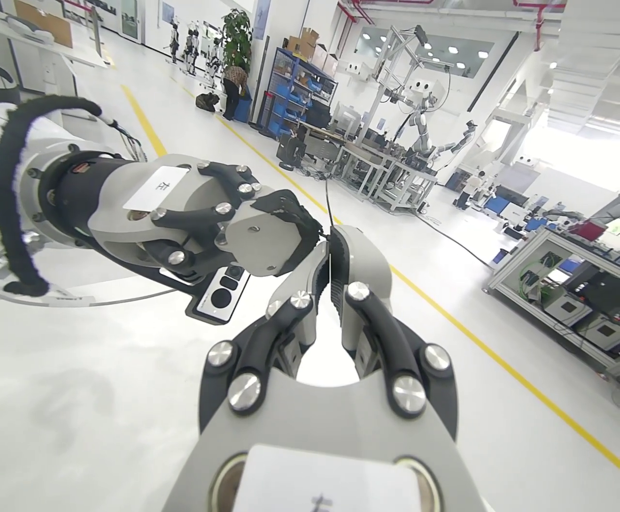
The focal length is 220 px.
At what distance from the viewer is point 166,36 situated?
195.37 inches

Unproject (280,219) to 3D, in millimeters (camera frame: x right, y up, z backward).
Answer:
(-26, 11, -117)

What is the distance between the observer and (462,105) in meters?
5.221

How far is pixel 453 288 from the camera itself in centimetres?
244.3

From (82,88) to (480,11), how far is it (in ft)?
23.440

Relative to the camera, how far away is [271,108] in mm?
4668

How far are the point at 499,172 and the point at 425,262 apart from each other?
4707 mm

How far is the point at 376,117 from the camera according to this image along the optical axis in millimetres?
4605

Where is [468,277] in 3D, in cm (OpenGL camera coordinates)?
(187.7, -50.3, -288.4)

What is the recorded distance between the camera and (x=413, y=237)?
329.0cm

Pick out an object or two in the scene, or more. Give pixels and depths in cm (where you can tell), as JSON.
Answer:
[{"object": "zip tie", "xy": [329, 203]}, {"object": "white label", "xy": [154, 187], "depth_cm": 13.0}]

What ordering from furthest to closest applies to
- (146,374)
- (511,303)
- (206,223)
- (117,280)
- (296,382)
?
(511,303) > (117,280) > (146,374) > (206,223) > (296,382)

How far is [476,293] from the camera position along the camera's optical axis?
2.573 meters

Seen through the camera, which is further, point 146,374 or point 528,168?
point 528,168

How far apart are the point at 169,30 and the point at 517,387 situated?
8349mm

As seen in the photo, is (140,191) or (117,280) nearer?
(140,191)

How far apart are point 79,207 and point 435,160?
4677 mm

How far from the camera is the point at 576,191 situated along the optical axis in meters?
4.452
